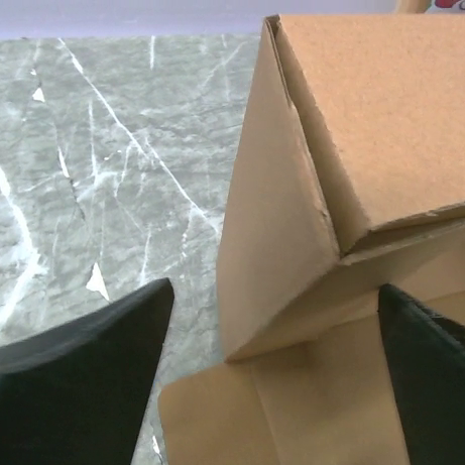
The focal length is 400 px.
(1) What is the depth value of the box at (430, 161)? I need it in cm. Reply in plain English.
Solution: Looks like 8 centimeters.
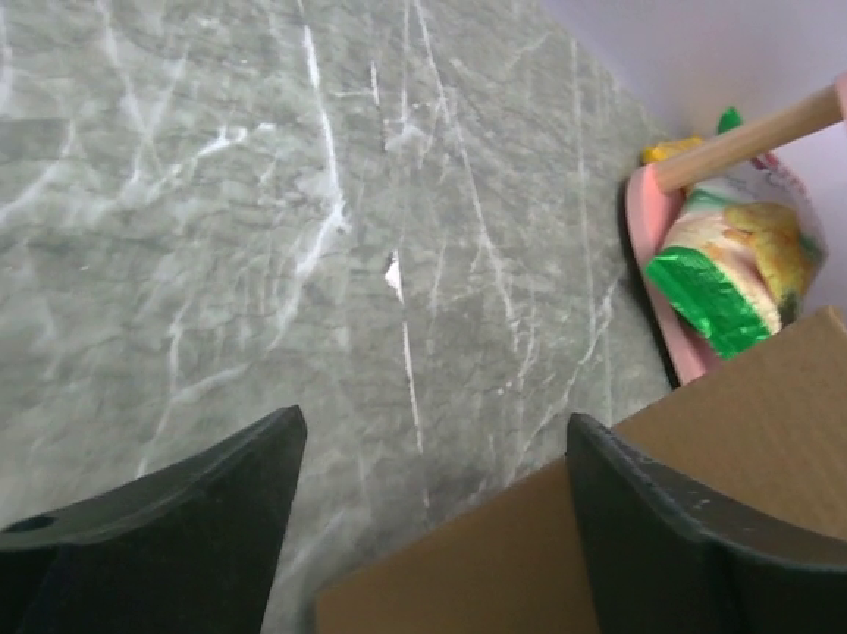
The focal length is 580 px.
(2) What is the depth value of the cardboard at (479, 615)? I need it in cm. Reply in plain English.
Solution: Looks like 16 centimeters.
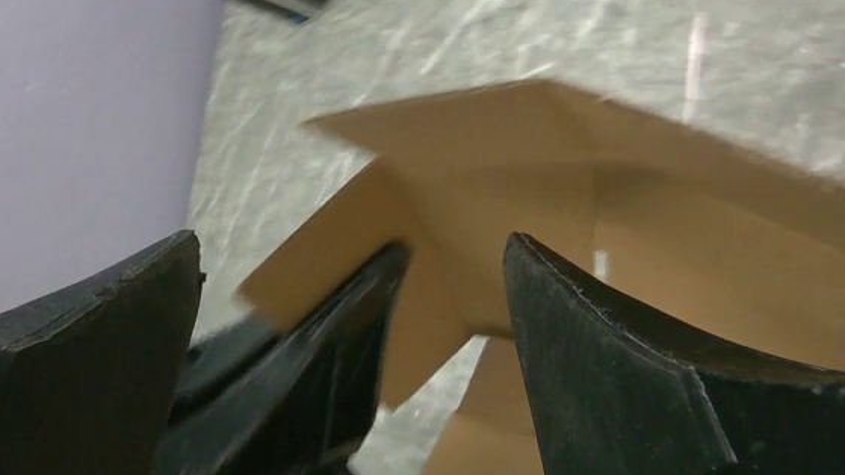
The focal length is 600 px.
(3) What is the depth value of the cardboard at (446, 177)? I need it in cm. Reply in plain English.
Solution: Looks like 19 centimeters.
